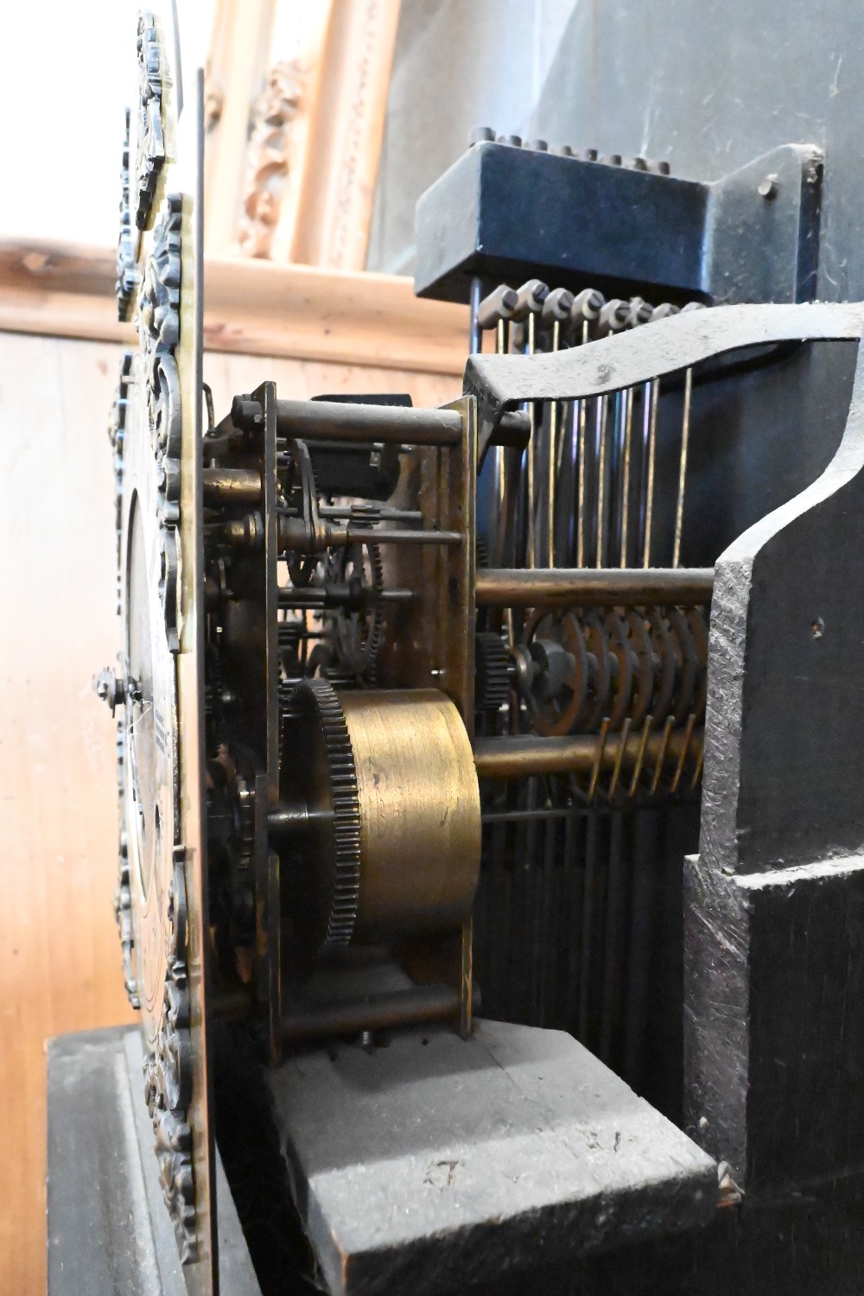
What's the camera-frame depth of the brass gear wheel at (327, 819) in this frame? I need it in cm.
38.3
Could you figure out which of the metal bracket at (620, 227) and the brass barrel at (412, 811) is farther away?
metal bracket
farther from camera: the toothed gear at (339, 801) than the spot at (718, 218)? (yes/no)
No.
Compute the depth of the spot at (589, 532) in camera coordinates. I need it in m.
0.531
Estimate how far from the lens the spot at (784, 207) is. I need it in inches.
19.2
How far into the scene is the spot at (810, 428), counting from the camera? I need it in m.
0.475
